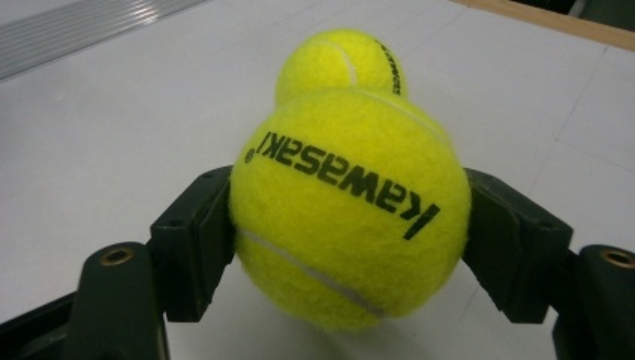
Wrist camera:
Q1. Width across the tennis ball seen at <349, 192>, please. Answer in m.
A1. 0.052 m

